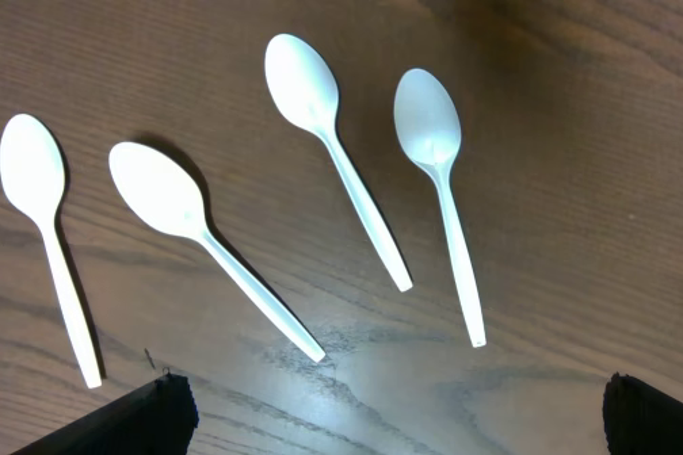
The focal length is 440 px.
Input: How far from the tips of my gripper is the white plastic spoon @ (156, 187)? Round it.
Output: 22 centimeters
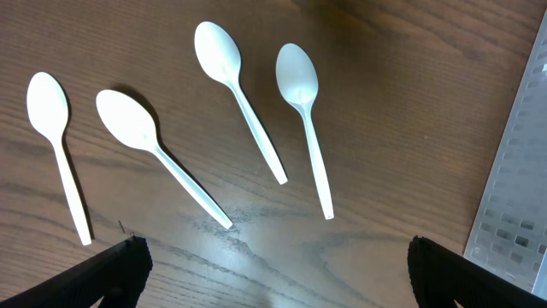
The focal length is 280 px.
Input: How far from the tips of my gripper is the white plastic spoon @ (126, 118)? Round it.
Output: 22 centimeters
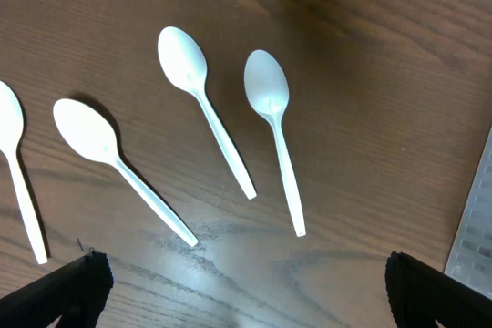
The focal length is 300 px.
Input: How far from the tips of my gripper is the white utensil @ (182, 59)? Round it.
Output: 21 centimeters
